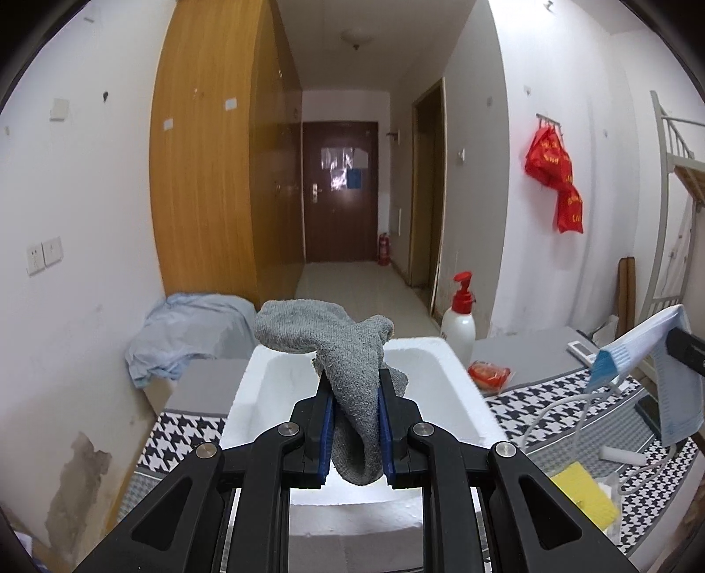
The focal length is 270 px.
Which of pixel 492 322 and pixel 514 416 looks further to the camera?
pixel 492 322

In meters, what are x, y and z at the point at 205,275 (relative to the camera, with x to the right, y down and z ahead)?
(-0.786, -0.162, 1.266)

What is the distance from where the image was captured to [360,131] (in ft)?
10.328

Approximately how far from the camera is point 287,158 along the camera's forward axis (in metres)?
2.123

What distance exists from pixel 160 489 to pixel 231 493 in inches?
0.93

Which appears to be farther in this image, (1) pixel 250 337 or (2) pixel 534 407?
(1) pixel 250 337

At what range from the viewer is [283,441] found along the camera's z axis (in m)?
0.073

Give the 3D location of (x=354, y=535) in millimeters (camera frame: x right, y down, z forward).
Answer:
(0, 107, 94)

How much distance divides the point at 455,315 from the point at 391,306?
216.3cm

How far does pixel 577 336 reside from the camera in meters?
0.530

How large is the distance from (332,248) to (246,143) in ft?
9.109

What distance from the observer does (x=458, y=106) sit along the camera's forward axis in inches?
55.05

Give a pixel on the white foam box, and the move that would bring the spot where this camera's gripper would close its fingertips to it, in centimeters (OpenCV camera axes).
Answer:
[467, 397], offset (8.1, 3.1, 4.5)

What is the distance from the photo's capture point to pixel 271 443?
7.2 centimetres

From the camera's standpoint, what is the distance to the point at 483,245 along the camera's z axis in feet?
4.753

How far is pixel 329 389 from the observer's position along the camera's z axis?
104 millimetres

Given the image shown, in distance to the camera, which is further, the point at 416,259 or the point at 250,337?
the point at 416,259

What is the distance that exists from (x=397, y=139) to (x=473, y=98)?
6.199 feet

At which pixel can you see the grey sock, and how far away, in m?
[348,375], 0.102 m
